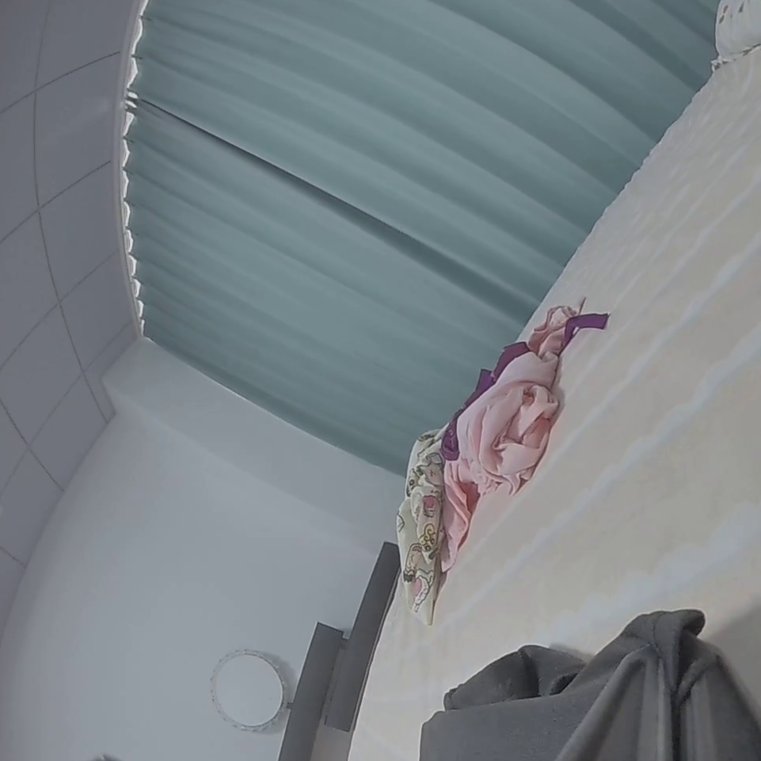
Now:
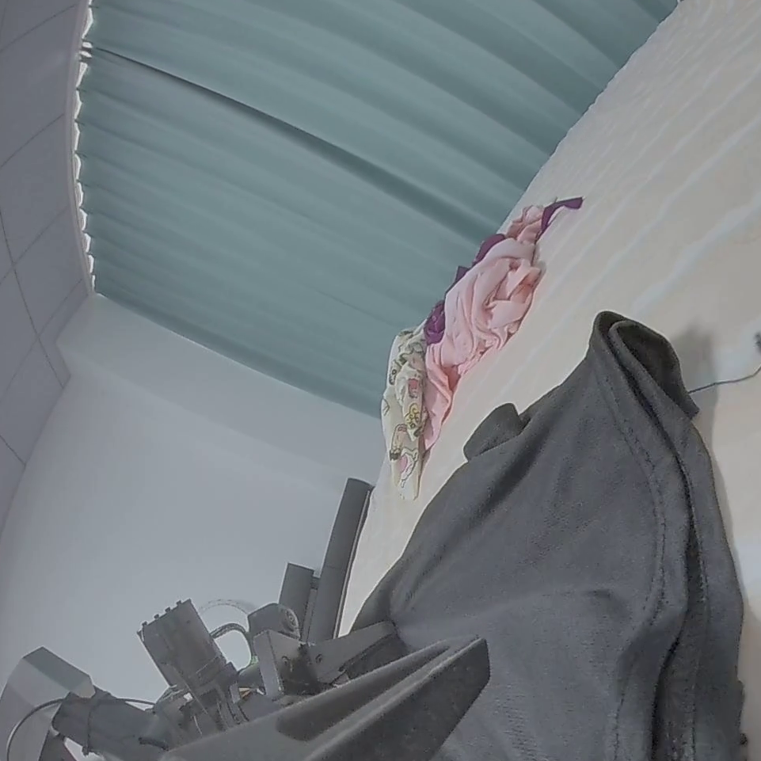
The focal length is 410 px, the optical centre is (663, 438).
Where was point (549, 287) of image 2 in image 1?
[565, 438]
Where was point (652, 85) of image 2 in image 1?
[687, 169]
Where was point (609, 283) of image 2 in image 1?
[630, 492]
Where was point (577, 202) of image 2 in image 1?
[603, 319]
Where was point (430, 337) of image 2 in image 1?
[447, 453]
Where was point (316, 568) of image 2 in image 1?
[346, 629]
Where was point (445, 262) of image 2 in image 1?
[481, 340]
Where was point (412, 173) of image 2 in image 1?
[450, 248]
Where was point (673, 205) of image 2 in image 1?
[719, 391]
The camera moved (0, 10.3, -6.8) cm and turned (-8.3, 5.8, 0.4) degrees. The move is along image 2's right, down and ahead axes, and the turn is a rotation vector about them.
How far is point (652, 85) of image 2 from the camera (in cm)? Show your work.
Same point in image 1: (687, 169)
Lens distortion: too large to triangulate
Depth ~ 45.3 cm
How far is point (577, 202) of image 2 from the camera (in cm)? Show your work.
Same point in image 1: (603, 319)
Lens distortion: too large to triangulate
Depth ~ 43.2 cm
